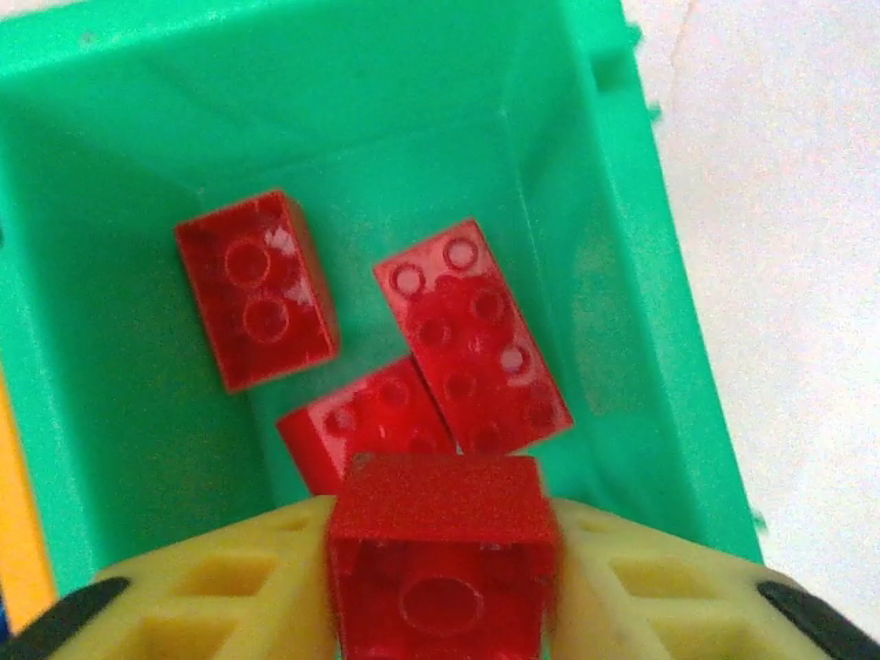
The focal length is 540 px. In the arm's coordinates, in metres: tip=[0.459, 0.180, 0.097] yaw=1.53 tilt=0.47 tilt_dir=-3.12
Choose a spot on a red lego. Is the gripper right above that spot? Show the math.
Red lego: pixel (440, 516)
Where the gripper would land: (445, 523)
Offset right in the image ≈ 0.000 m
Offset up in the image ≈ 0.007 m
Image right, in the arm's axes = (cos(yaw), sin(yaw)) = (cos(1.53), sin(1.53)) = (0.041, 0.999)
Image up, in the arm's axes = (-sin(yaw), cos(yaw)) = (-0.999, 0.041)
Move = offset right * image right + offset up * image up = 0.000 * (0.041, 0.999) + 0.007 * (-0.999, 0.041) = (-0.007, 0.000) m
New position = tip + move = (0.459, 0.180) + (-0.007, 0.000) = (0.452, 0.180) m
Length of the move = sqrt((-0.007)^2 + 0.000^2) = 0.007 m
Lined up (within 0.02 m)? 0.007 < 0.02, so yes
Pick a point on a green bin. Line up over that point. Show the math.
Green bin: pixel (619, 316)
Where the gripper would land: (445, 523)
Offset right in the image ≈ 0.034 m
Offset up in the image ≈ 0.036 m
Image right, in the arm's axes = (cos(yaw), sin(yaw)) = (cos(1.53), sin(1.53)) = (0.041, 0.999)
Image up, in the arm's axes = (-sin(yaw), cos(yaw)) = (-0.999, 0.041)
Move = offset right * image right + offset up * image up = 0.034 * (0.041, 0.999) + 0.036 * (-0.999, 0.041) = (-0.035, 0.035) m
New position = tip + move = (0.459, 0.180) + (-0.035, 0.035) = (0.424, 0.215) m
Length of the move = sqrt((-0.035)^2 + 0.035^2) = 0.049 m
Lined up already (within 0.02 m)? 0.049 >= 0.02, so no
